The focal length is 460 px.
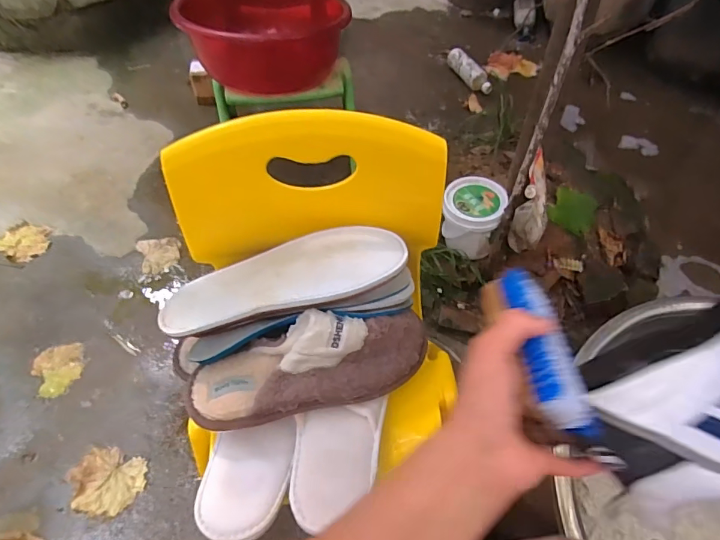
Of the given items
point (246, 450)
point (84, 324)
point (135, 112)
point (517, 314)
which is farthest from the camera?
point (135, 112)

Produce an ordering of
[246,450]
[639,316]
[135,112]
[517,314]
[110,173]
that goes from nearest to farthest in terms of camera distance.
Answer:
1. [517,314]
2. [246,450]
3. [639,316]
4. [110,173]
5. [135,112]

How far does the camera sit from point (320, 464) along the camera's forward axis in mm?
482

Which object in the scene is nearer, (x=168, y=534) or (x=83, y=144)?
(x=168, y=534)

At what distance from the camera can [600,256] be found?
98.2 centimetres

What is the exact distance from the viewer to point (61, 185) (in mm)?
1120

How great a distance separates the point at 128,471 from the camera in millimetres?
760

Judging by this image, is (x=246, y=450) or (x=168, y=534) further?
(x=168, y=534)

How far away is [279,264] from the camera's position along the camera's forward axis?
51.8 centimetres

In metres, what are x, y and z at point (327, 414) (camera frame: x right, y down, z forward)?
(-0.034, 0.159, 0.511)

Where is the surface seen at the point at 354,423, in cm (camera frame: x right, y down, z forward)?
(-0.5, 16.8, 50.6)

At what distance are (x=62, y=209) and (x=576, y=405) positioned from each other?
1141 mm

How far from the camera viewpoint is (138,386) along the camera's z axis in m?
0.851

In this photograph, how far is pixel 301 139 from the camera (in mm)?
495

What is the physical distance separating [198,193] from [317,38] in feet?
1.942

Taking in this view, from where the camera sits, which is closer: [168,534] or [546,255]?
[168,534]

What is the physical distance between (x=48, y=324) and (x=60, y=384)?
0.129m

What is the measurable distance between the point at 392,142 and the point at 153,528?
0.652 m

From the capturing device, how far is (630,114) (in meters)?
1.376

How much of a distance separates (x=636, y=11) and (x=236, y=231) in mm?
1502

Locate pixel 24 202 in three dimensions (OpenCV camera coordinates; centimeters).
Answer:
(-73.5, -14.9, 108.2)

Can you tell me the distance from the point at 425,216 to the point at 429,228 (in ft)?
0.054

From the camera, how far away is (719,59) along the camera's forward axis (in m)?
1.205
